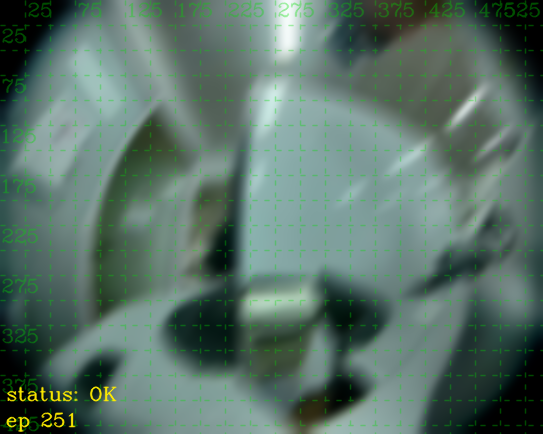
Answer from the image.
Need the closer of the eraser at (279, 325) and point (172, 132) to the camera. the eraser at (279, 325)
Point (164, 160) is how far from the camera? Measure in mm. 1007 mm
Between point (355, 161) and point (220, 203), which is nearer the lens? point (355, 161)
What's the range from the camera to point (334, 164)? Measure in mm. 243 mm
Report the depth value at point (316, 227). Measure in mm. 200 mm
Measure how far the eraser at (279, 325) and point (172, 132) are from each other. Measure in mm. 1737 mm
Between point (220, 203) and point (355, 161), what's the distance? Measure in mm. 3193 mm
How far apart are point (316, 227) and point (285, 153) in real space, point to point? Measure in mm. 152 mm
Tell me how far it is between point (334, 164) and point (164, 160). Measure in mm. 1523 mm
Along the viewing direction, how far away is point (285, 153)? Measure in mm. 236 mm
